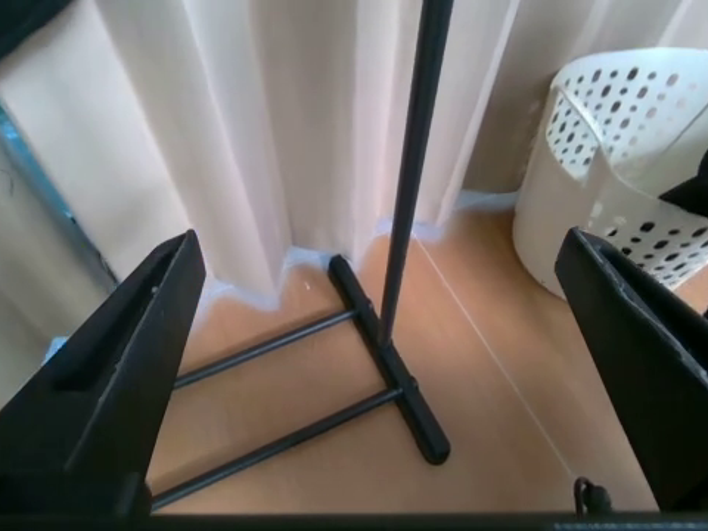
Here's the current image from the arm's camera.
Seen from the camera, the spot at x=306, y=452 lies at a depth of 30.0 inches.
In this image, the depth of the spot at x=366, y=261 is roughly 38.6 inches.
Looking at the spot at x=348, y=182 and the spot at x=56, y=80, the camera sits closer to the spot at x=56, y=80.
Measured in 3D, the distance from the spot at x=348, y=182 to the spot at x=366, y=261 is 10.2 inches.
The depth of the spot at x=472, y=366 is 33.6 inches.
